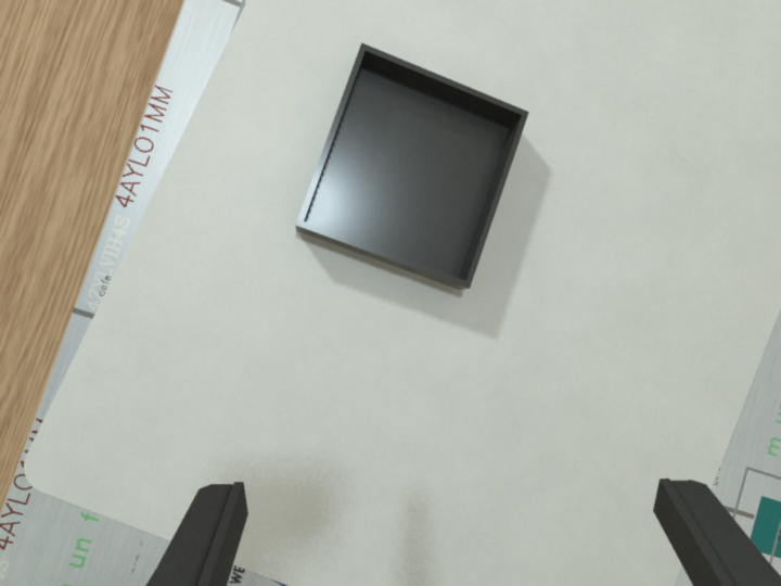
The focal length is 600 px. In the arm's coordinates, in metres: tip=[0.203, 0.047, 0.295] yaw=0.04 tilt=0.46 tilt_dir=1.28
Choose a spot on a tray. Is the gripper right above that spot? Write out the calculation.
Tray: pixel (412, 169)
Where the gripper would land: (342, 359)
Error right in the image: about 0.048 m
Error up in the image: about 0.125 m
Image right, in the arm's axes = (cos(yaw), sin(yaw)) = (cos(0.04), sin(0.04)) = (0.999, 0.040)
Image up, in the arm's axes = (-sin(yaw), cos(yaw)) = (-0.040, 0.999)
Move = error right * image right + error up * image up = 0.048 * (0.999, 0.040) + 0.125 * (-0.040, 0.999) = (0.043, 0.127) m
Target = tip + move = (0.203, 0.047) + (0.043, 0.127) = (0.246, 0.174) m
Length of the move = sqrt(0.043^2 + 0.127^2) = 0.134 m
Lined up (within 0.02 m)? 0.134 >= 0.02, so no
